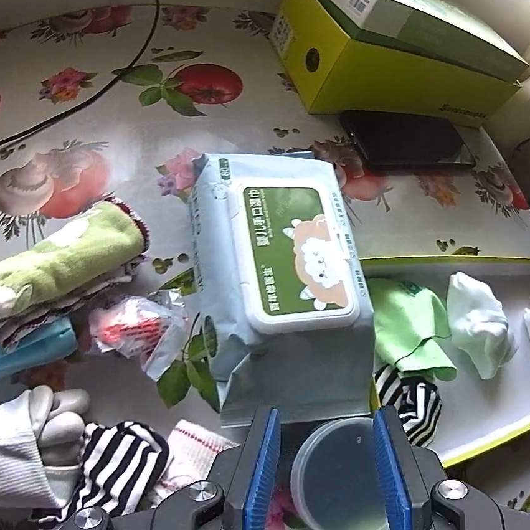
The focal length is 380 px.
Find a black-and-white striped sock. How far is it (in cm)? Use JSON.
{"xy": [416, 398], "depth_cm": 25.0}
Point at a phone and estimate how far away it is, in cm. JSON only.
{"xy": [388, 142], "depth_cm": 35.7}
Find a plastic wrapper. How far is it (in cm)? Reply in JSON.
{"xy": [139, 327], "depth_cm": 19.3}
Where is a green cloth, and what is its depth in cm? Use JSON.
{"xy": [410, 314], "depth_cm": 27.6}
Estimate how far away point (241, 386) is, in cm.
20.3
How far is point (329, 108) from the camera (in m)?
0.343
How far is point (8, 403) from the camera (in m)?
0.157
